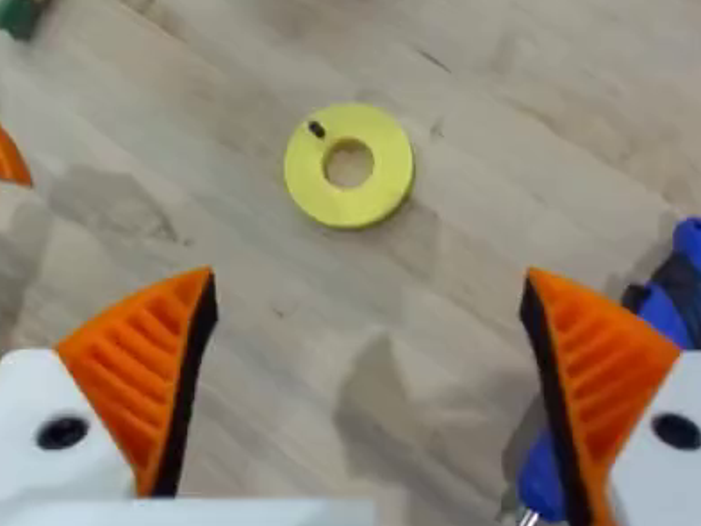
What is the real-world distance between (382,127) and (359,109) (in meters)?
0.02

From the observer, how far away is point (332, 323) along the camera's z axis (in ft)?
1.49

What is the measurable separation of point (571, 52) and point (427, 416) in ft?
0.90

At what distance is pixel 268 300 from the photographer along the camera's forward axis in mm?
462

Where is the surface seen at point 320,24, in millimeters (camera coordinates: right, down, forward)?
(-23, -180, 485)

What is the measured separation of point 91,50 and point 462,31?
28.5cm

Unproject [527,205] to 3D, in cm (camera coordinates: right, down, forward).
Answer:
(12.2, -4.0, 44.9)

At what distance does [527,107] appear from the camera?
45.8 centimetres

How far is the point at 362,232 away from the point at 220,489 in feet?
0.66

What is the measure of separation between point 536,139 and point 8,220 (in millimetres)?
396

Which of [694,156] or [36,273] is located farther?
[36,273]

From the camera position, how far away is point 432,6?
476 mm

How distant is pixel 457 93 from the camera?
0.47m

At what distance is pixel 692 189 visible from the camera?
17.19 inches

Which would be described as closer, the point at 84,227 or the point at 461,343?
the point at 461,343

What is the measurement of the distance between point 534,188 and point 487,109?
2.57 inches

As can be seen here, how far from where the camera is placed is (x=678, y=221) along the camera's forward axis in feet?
1.43

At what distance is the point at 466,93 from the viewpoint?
1.523 ft

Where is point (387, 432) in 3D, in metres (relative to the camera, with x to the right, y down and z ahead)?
(0.025, 0.114, 0.440)

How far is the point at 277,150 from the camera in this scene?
47.6cm
